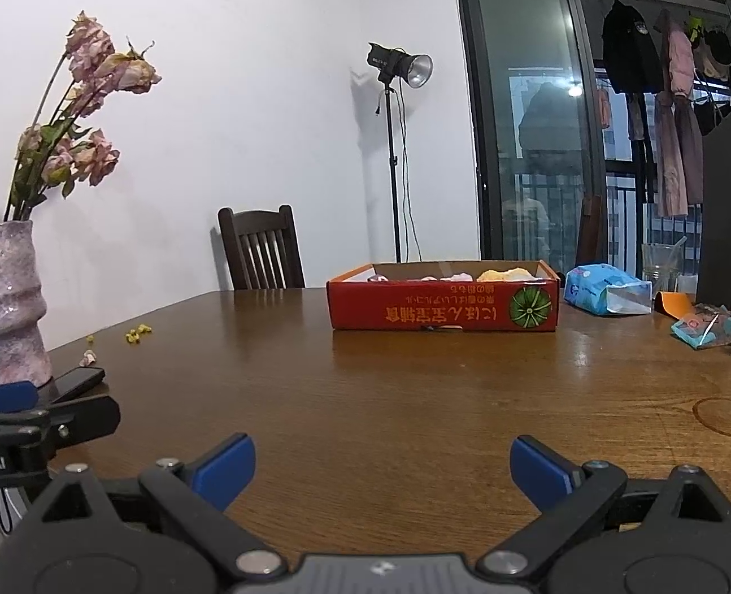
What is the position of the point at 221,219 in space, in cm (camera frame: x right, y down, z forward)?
(-40.8, -22.5, 113.5)

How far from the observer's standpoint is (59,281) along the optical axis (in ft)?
2.32

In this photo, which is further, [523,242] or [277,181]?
[523,242]

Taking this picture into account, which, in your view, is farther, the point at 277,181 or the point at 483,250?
the point at 483,250

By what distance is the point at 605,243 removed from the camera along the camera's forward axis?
1.78 meters

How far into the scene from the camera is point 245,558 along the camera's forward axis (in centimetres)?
5.4

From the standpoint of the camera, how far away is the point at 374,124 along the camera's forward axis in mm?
2134

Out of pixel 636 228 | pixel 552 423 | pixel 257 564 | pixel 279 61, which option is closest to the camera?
pixel 257 564

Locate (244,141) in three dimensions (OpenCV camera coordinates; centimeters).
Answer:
(-40.1, -52.4, 129.4)

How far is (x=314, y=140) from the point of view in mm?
1724

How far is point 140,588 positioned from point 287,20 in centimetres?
188.8

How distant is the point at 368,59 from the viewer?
186.7 cm

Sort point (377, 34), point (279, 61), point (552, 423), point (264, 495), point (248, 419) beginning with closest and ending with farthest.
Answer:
point (264, 495), point (552, 423), point (248, 419), point (279, 61), point (377, 34)

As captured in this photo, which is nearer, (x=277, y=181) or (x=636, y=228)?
(x=277, y=181)

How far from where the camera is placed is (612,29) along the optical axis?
2055 mm

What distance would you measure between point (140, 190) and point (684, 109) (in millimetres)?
3450

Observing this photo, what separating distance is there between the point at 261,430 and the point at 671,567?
323 millimetres

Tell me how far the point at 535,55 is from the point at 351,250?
1480mm

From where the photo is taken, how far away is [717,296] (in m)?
0.49

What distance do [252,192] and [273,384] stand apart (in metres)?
1.06

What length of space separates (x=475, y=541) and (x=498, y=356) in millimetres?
288

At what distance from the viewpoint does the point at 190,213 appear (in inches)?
42.65

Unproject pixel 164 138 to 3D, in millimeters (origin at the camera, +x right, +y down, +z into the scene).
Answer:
(-530, -429, 964)
